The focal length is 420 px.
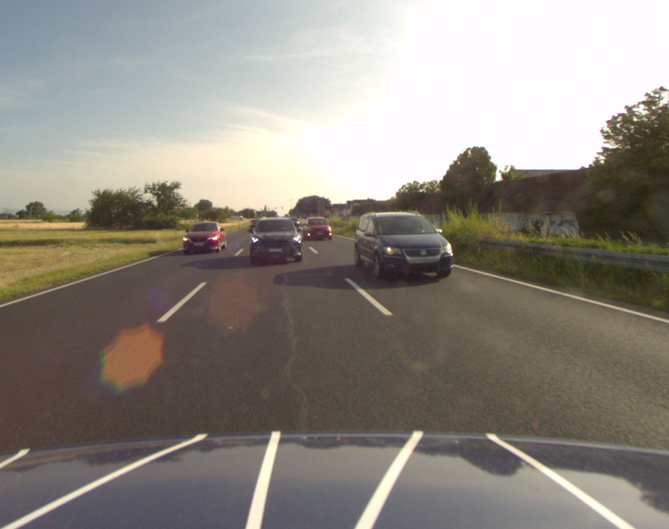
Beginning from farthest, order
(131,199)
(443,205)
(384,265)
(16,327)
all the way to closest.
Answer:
(131,199)
(443,205)
(384,265)
(16,327)

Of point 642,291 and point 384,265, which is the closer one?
point 642,291

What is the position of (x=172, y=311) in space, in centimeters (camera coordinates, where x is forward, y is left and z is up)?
(772, 314, -89)

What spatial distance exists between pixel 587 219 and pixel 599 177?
5.55m

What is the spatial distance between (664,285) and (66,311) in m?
11.2

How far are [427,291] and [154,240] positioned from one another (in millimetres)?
31008

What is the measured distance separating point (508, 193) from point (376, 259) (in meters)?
48.4

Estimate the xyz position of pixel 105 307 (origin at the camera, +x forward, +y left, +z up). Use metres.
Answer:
(7.99, 4.67, -0.88)

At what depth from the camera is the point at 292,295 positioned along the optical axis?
905cm

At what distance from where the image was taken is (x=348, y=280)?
11.1 meters

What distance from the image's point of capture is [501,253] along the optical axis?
14.6 m

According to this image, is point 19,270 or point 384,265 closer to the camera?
point 384,265

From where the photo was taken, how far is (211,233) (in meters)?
20.0

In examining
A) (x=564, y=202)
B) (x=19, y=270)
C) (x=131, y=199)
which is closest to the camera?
(x=19, y=270)

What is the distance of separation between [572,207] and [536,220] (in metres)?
5.96

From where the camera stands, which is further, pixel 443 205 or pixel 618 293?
pixel 443 205

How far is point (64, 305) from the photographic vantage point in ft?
26.9

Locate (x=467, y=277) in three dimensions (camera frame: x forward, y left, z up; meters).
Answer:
(11.25, -3.21, -0.27)

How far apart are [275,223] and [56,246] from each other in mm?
26445

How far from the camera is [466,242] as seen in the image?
50.6 ft

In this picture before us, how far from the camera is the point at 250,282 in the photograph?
10942 mm

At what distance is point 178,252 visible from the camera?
21851 mm

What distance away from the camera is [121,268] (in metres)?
14.6
